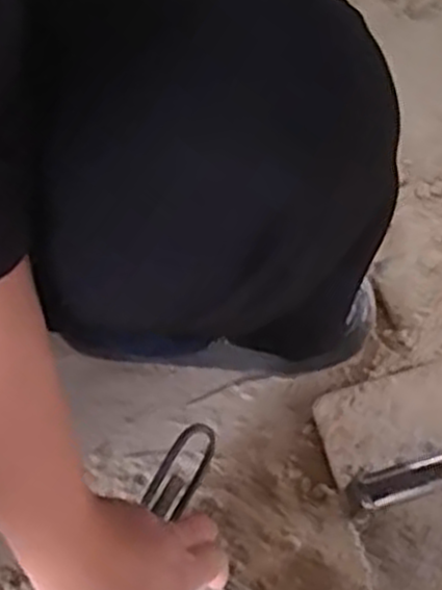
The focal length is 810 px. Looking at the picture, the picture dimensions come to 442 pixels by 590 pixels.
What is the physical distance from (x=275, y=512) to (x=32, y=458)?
0.301 metres

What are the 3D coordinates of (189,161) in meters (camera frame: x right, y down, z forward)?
(-0.013, -0.055, 0.330)

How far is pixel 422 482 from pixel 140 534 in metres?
0.229

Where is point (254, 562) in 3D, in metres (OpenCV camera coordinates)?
(0.025, 0.193, 0.626)

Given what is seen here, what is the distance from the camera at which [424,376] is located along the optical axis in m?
0.658

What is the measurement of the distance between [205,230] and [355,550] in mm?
361

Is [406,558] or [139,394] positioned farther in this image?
[139,394]

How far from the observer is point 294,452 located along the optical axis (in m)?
0.654

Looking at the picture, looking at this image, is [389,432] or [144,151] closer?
[144,151]

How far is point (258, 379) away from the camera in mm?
668

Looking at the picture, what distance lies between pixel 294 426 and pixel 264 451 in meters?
0.030

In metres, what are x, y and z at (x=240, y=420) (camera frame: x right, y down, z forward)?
(0.016, 0.099, 0.667)

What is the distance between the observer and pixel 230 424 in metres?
0.668

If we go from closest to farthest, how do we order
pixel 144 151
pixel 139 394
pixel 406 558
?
1. pixel 144 151
2. pixel 406 558
3. pixel 139 394

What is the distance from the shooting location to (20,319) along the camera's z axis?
35.8 centimetres

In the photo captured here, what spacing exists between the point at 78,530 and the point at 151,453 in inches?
10.61

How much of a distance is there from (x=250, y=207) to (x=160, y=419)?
369 millimetres

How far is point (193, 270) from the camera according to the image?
34.5 cm

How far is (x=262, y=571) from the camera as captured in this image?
0.623 meters

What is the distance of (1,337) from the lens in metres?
0.354

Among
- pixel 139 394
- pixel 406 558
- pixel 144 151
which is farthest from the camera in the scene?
pixel 139 394

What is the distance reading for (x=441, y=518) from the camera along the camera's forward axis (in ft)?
2.043
